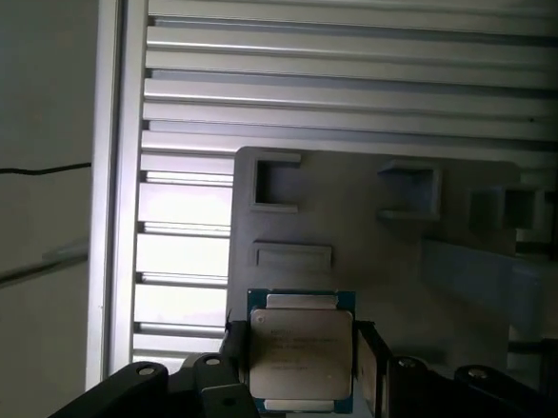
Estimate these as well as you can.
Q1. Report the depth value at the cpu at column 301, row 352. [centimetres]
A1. Estimated at 15.3 centimetres.

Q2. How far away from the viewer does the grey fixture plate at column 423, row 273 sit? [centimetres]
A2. Its depth is about 27.8 centimetres.

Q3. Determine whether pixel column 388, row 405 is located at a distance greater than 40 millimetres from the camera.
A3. yes

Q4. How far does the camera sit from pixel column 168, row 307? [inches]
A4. 11.4 inches from the camera.

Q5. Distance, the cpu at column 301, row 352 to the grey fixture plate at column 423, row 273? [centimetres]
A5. Best guess: 15.8 centimetres.

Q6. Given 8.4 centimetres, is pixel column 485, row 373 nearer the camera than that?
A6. no

